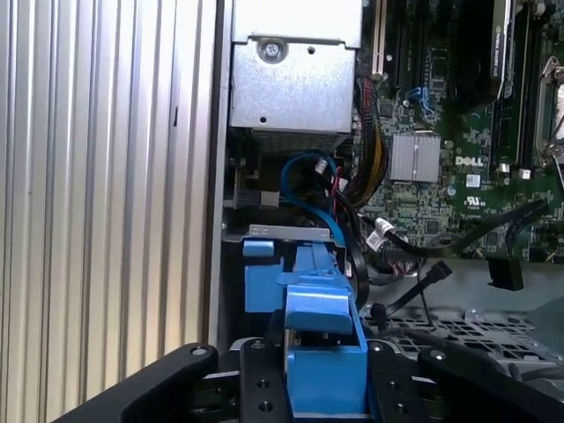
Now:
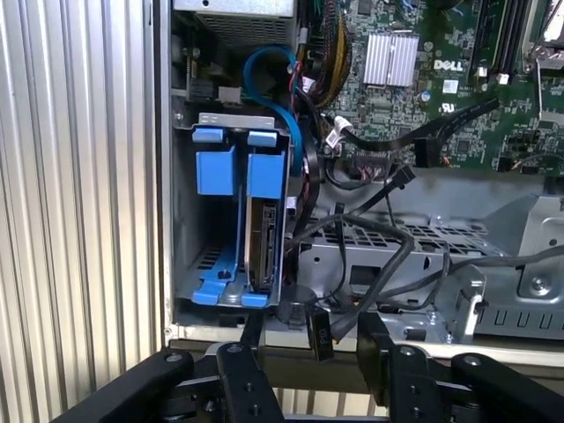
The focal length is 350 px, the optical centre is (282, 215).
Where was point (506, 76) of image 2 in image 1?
[527, 171]
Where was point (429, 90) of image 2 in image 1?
[453, 184]
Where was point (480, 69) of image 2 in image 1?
[502, 165]
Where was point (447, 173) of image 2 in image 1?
[478, 264]
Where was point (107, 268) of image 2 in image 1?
[113, 378]
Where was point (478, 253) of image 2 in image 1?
[535, 357]
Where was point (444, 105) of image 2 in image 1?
[469, 198]
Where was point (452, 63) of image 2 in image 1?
[472, 159]
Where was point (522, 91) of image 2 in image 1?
[542, 184]
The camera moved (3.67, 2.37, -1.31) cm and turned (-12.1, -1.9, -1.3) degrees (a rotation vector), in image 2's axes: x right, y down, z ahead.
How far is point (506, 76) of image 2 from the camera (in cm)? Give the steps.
Same point in image 1: (527, 171)
Lens distortion: small
With the camera's turn undone = (527, 171) rotated by (12.1, 1.9, 1.3) degrees = (560, 97)
Disparity in x = 560 - 506 = 54 px
Pixels from centre = 560 - 282 = 278 px
Depth = (focal length · move right - pixels from centre · move ahead) / disparity = (350 · 3.67 - 278 · (-1.31)) / 54 = (1284.5 - (-364.18)) / 54 = 1648.68 / 54 = 30.5 cm
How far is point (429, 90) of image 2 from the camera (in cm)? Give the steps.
Same point in image 1: (453, 184)
Lens distortion: small
With the camera's turn undone = (453, 184) rotated by (12.1, 1.9, 1.3) degrees = (477, 110)
Disparity in x = 477 - 429 = 48 px
Pixels from centre = 477 - 282 = 195 px
Depth = (focal length · move right - pixels from centre · move ahead) / disparity = (350 · 3.67 - 195 · (-1.31)) / 48 = (1284.5 - (-255.45)) / 48 = 1539.95 / 48 = 32.1 cm
